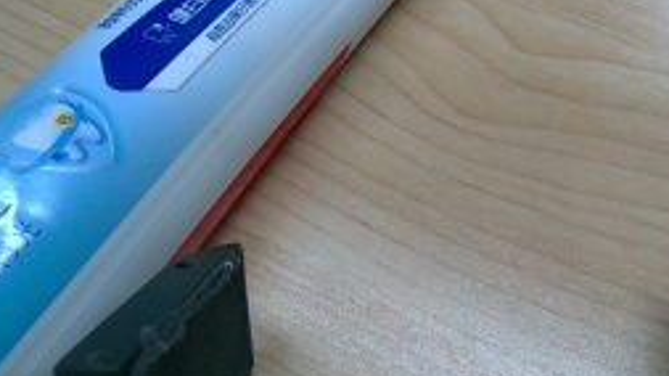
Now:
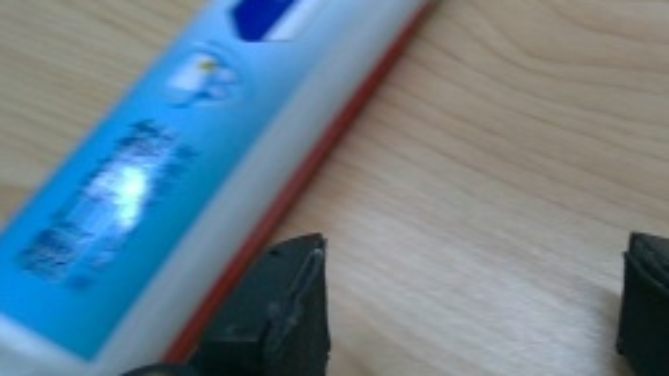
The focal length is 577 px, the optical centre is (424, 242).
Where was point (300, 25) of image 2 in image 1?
[187, 72]
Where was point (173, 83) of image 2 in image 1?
[17, 140]
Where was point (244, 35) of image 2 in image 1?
[116, 83]
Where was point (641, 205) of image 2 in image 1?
[584, 288]
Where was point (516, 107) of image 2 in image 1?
[445, 171]
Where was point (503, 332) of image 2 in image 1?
out of view
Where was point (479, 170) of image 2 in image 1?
[403, 244]
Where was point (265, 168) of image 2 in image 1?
[138, 245]
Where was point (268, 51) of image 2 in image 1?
[145, 103]
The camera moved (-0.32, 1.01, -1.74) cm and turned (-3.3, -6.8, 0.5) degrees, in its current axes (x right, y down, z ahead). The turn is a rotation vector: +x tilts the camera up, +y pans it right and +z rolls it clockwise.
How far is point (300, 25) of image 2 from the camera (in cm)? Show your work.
Match in image 1: (187, 72)
Lens distortion: small
With the camera's turn undone = (187, 72) rotated by (3.3, 6.8, -0.5) degrees = (259, 45)
Parallax in x = 259 - 300 = -41 px
Pixels from centre = 259 - 424 = -165 px
Depth = (focal length * move right - pixels from centre * move ahead) / parallax = (577 * (-0.32) - (-165) * (-1.74)) / (-41) = (-184.64 - 287.1) / (-41) = -471.74 / (-41) = 11.5 cm
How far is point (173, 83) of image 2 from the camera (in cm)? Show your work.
Match in image 1: (17, 140)
Lens distortion: small
With the camera's turn undone = (17, 140) rotated by (3.3, 6.8, -0.5) degrees = (107, 117)
Parallax in x = 107 - 173 = -66 px
Pixels from centre = 107 - 424 = -317 px
Depth = (focal length * move right - pixels from centre * move ahead) / parallax = (577 * (-0.32) - (-317) * (-1.74)) / (-66) = (-184.64 - 551.58) / (-66) = -736.22 / (-66) = 11.2 cm
